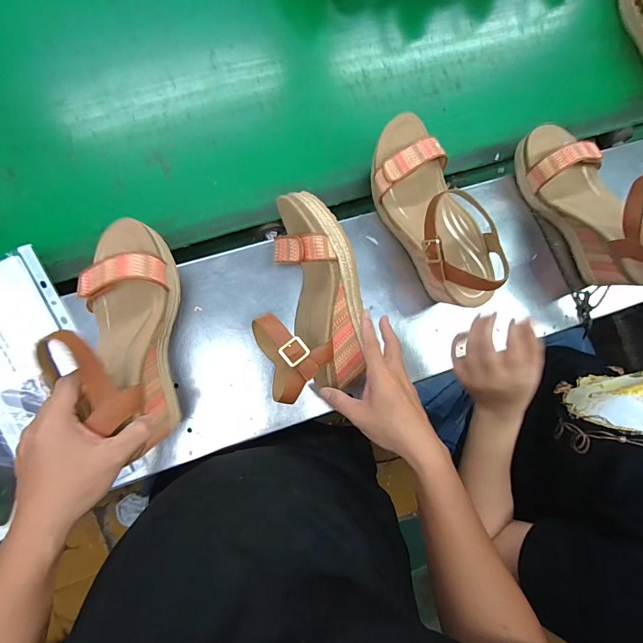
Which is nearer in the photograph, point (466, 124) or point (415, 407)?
point (415, 407)

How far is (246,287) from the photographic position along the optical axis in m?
0.497

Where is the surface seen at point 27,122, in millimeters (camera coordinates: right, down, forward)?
(-383, -257, 503)

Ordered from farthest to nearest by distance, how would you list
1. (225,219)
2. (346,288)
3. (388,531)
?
(225,219)
(346,288)
(388,531)

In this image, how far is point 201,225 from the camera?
0.514m

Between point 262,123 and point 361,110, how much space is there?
144 mm

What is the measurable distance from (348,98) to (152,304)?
0.404 m

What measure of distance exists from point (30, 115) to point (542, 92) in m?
0.743

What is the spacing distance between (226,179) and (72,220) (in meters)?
0.209

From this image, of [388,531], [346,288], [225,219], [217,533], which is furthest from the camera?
[225,219]

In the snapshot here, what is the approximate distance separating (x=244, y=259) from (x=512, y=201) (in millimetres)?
407

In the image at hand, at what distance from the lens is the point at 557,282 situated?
0.566m

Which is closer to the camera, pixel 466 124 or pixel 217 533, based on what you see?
pixel 217 533

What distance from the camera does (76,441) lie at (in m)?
0.304

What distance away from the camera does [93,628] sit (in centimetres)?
24.4

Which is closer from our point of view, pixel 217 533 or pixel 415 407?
pixel 217 533

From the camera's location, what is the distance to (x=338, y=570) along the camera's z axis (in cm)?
26.4

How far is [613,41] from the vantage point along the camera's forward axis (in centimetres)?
62.7

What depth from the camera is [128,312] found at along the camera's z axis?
40.4 cm

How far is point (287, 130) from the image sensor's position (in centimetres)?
54.1

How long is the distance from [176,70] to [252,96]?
10.1cm

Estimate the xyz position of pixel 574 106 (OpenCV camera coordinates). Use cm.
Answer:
(40.7, -34.3, 61.3)

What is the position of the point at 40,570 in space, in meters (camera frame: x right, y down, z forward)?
(-0.205, 0.182, 0.260)
